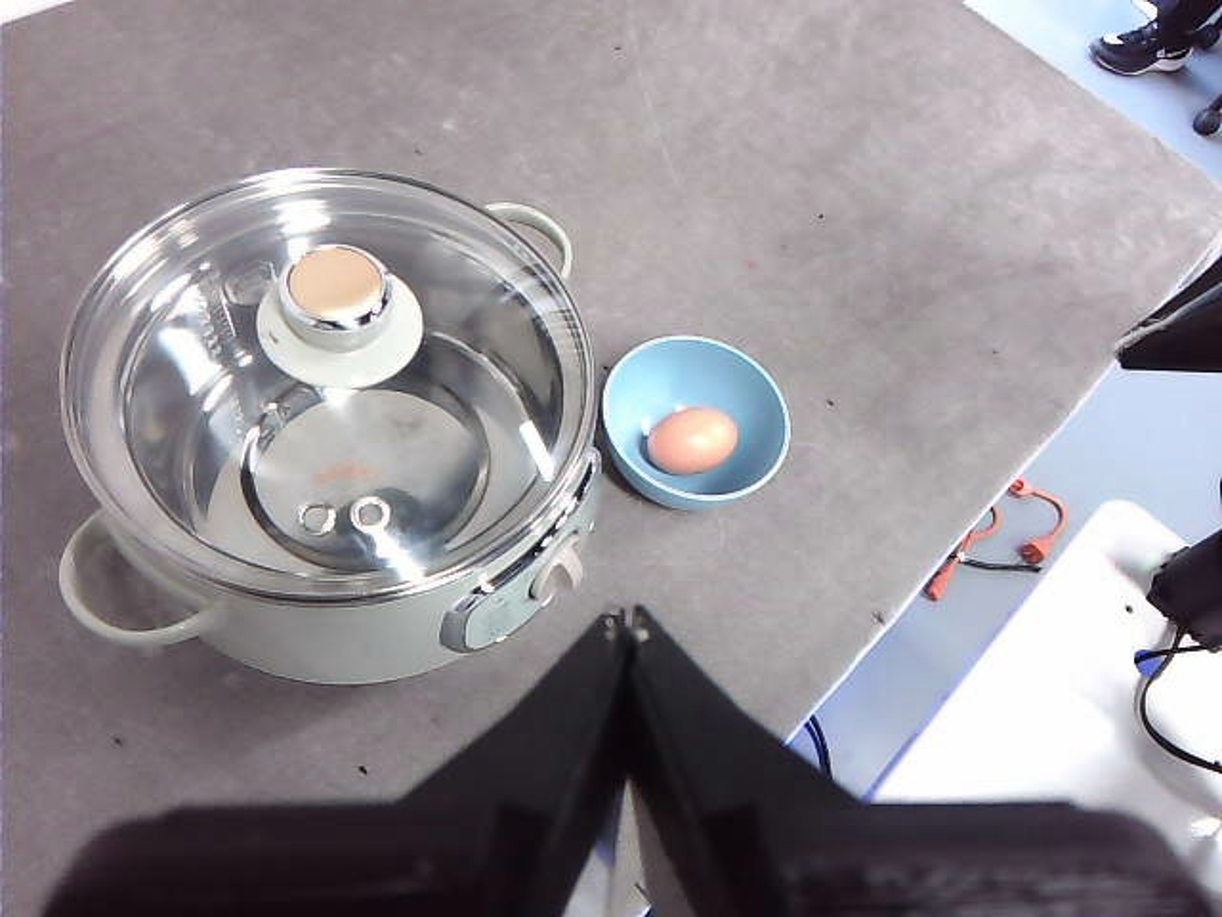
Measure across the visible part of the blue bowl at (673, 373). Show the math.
Physical size ~ 11.3 cm
Opposite edges: (610, 441), (782, 398)
Apparent size = sqrt((782 - 610)**2 + (441 - 398)**2) = 177 px
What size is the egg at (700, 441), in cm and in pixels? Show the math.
Physical size ~ 5.7 cm
Opposite edges: (648, 441), (737, 441)
Apparent size = 737 - 648 = 89 px
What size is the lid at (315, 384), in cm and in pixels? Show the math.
Physical size ~ 23.7 cm
Opposite edges: (63, 384), (590, 384)
Apparent size = 590 - 63 = 527 px
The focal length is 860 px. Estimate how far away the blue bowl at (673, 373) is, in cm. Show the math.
Depth = focal length * physical size / apparent size = 860 * 11.3 / 177 = 54.9 cm
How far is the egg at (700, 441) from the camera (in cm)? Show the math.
Depth = focal length * physical size / apparent size = 860 * 5.7 / 89 = 55.1 cm
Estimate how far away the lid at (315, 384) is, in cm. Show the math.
Depth = focal length * physical size / apparent size = 860 * 23.7 / 527 = 38.7 cm
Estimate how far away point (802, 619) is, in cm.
54.1
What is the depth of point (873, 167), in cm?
75.6
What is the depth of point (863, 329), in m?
0.666
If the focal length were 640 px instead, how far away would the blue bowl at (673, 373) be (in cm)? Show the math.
Depth = focal length * physical size / apparent size = 640 * 11.3 / 177 = 40.9 cm
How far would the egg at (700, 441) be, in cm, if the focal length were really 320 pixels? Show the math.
Depth = focal length * physical size / apparent size = 320 * 5.7 / 89 = 20.5 cm
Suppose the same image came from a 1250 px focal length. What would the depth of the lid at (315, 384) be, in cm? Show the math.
Depth = focal length * physical size / apparent size = 1250 * 23.7 / 527 = 56.2 cm
